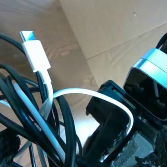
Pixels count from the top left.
which is nearer, pixel [87, 58] or pixel [121, 158]
Pixel [121, 158]
Is pixel [6, 27] nearer the camera than pixel [152, 123], or is it the reverse?
Pixel [152, 123]
Which would the camera see as farther away: pixel [92, 80] or pixel [5, 29]?
Pixel [92, 80]
depth from camera for pixel [120, 141]
(in centimeters)
Approx. 12.9 cm
